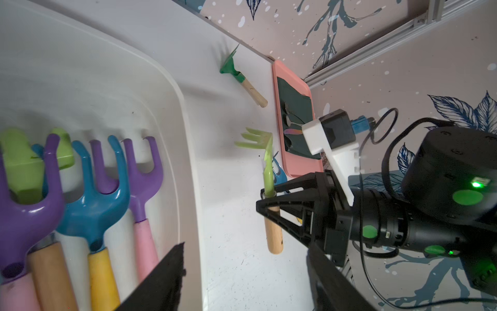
The planar move that aligns the end effector with the storage box at [185, 139] is 75 millimeters left and 2 millimeters up.
Looking through the camera, the storage box at [185, 139] is about 220 millimeters away.
